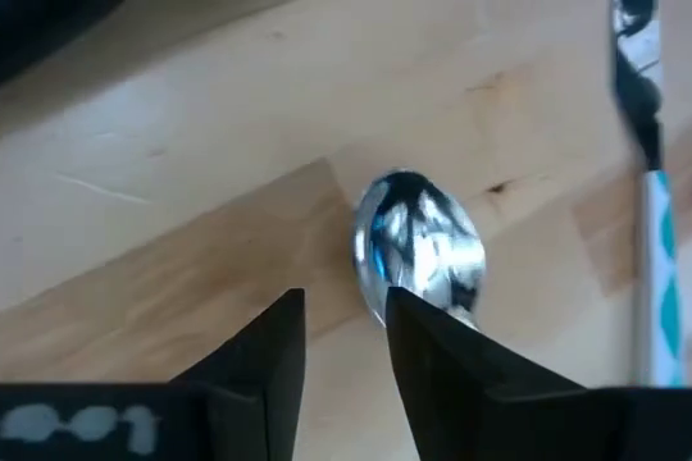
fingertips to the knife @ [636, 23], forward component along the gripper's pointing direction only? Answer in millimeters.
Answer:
66 millimeters
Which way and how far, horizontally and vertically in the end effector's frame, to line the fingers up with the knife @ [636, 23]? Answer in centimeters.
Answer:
Right 10.4 centimeters and up 7.6 centimeters
